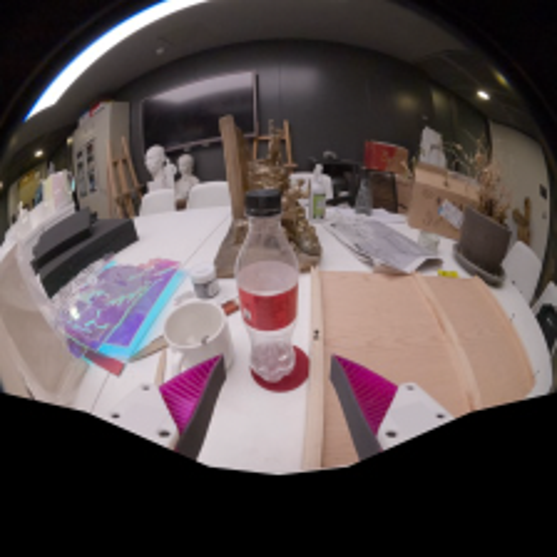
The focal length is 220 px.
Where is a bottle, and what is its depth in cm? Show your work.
Location: (264, 274)
Edge pixels: (239, 285), (297, 285)
Size in the image = 297 - 239 = 58 px
Real size ≈ 5.1 cm
Depth = focal length * real size / size in the image = 220 * 5.1 / 58 = 19.3 cm
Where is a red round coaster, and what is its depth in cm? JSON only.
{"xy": [299, 371], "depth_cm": 29.0}
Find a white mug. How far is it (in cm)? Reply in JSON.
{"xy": [195, 331], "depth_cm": 31.2}
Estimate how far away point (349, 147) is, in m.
2.018
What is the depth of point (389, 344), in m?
0.321
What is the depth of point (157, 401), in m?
0.077
